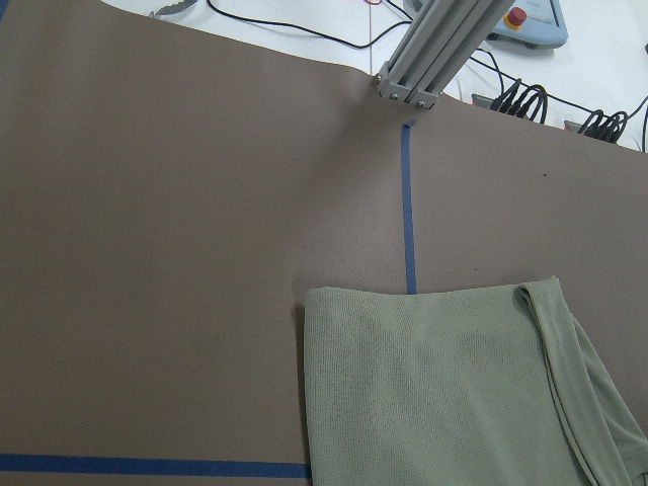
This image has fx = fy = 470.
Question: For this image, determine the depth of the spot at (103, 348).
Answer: Roughly 34.0 cm.

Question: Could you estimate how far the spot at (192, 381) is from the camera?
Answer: Roughly 35.1 cm.

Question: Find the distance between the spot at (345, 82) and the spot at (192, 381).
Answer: Roughly 34.5 cm.

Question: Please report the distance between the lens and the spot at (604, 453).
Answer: Roughly 43.1 cm.

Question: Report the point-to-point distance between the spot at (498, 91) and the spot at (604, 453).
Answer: Roughly 54.1 cm.

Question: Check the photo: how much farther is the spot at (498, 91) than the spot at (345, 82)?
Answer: Roughly 23.6 cm.

